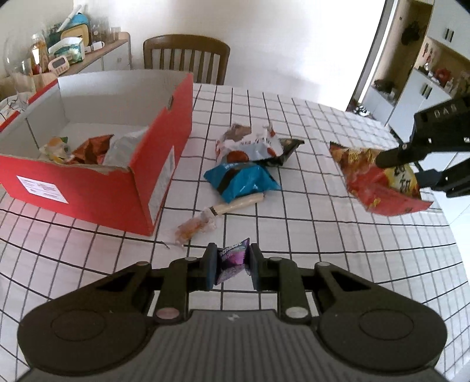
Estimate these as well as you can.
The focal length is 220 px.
[request] The open red box located at (141, 164) sits toward which compass direction, west or east, if this photo was taken with the camera level and looking south?
[reply] east
[request] If they were exactly equal in size, which would fill more of the frame: the wooden chair located at (188, 43) or the black pack located at (286, 150)?
[reply] the black pack
[request] Setting something down next to the wooden chair located at (188, 43) but not between the wooden chair located at (188, 43) and the black pack located at (286, 150), which side of the wooden chair located at (188, 43) should it go, left or right?
[reply] left
